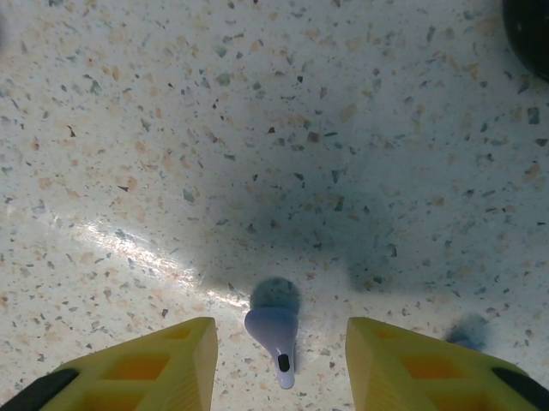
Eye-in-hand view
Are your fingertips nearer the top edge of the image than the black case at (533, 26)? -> No.
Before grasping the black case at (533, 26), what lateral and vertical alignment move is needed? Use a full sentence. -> For a straight-on approach to the black case at (533, 26), shift the end effector 5.4 cm to the right and 7.6 cm up.
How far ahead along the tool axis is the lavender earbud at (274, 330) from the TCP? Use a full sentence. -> Ignoring sideways offset, the lavender earbud at (274, 330) is ahead of the fingertips along the gripper's pointing direction by 0.5 cm.
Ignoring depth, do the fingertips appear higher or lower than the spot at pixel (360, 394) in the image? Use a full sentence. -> In the image, the fingertips appear higher than the spot at pixel (360, 394).
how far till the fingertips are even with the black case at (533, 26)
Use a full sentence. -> The gripper's remaining advance to be level with the black case at (533, 26) is 1.4 cm.
